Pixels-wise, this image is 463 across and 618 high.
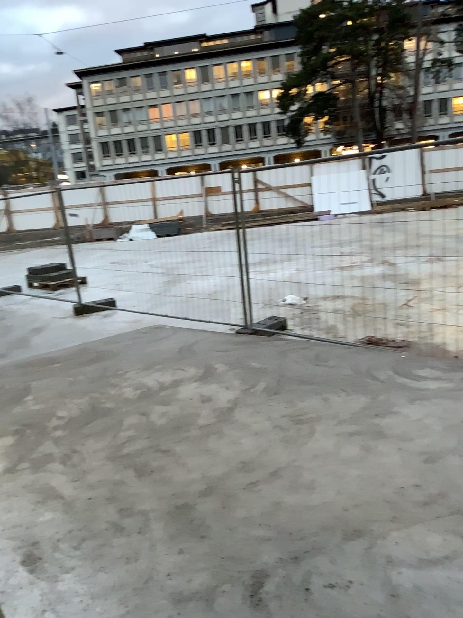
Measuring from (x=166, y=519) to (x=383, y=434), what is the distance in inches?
53.5

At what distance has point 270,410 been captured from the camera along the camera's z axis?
11.7ft

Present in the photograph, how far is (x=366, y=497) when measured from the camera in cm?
236

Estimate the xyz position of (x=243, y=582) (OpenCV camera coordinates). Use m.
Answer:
(0.05, 1.04, 1.91)

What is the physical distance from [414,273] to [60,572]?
11.4 feet

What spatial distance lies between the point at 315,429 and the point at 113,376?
2302mm

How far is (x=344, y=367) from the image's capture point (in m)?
4.32

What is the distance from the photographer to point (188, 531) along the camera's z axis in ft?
7.41

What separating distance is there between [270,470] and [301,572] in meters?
0.82

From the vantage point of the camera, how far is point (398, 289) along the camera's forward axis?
4.52 metres

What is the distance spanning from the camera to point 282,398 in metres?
3.78

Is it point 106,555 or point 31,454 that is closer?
point 106,555

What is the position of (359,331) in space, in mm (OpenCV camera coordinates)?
(1239, 274, 4918)

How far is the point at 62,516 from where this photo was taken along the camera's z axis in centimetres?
250

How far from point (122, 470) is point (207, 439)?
1.85ft

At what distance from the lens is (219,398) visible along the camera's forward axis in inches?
155

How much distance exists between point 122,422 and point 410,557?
226 centimetres

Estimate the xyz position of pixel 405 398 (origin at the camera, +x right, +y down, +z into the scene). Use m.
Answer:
(1.19, 0.66, 3.49)

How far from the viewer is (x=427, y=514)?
2.18 m
